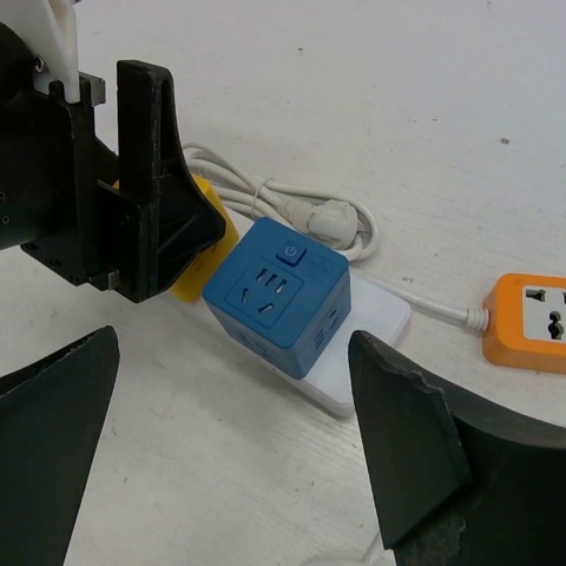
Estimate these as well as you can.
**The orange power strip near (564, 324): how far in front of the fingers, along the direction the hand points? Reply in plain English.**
Projected onto the approach axis, the distance from the fingertips to the orange power strip near (564, 324) comes to 6.6 cm.

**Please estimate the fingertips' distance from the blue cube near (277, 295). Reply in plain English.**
The blue cube near (277, 295) sits 9.1 cm from the gripper's fingertips.

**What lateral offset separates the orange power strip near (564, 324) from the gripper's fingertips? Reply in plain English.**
The off-center distance of the orange power strip near (564, 324) from the gripper centerline is 18.1 cm right.

